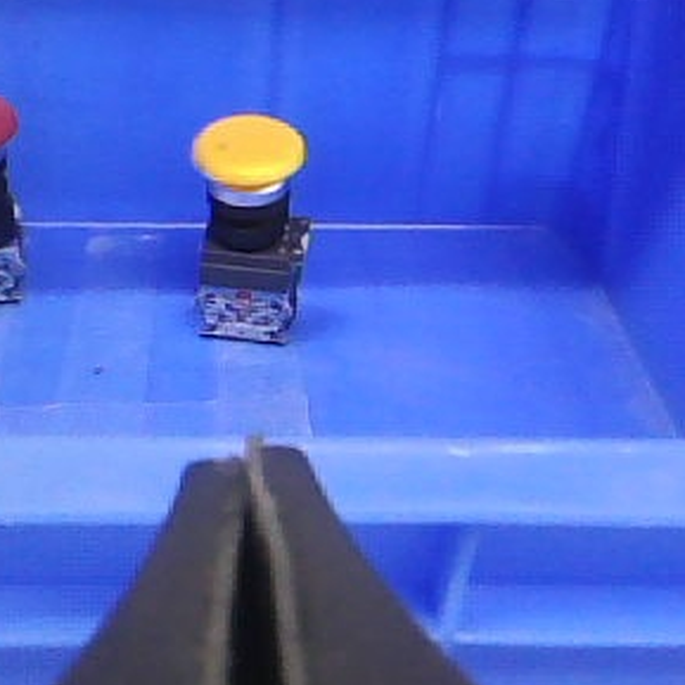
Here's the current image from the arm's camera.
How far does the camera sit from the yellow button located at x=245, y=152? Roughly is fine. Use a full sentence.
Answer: The range from the camera to the yellow button located at x=245, y=152 is 15 in.
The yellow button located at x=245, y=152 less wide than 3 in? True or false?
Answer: true
